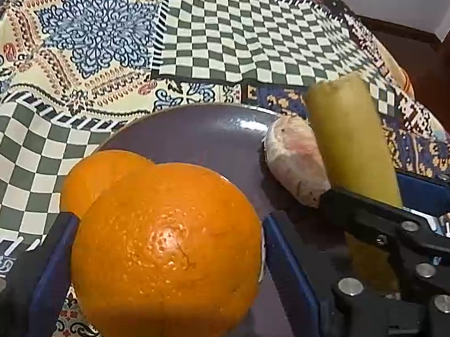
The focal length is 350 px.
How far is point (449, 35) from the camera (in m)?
1.57
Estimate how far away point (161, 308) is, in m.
0.08
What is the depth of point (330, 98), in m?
0.14
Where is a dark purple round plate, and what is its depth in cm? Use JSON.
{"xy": [201, 133], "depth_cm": 24.1}
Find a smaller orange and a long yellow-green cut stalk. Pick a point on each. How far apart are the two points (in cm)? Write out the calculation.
Smaller orange: at (96, 172), depth ~ 15.9 cm
Long yellow-green cut stalk: at (351, 137), depth ~ 13.9 cm
Gap in the image plane ~ 11.6 cm
Depth gap = 15.9 - 13.9 = 2.0 cm
Total distance = sqrt(gap in the image plane**2 + depth gap**2) = sqrt(11.6**2 + 2.0**2) = 11.8 cm
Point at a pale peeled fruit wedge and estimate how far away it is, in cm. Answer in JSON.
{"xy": [294, 163], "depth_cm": 20.8}
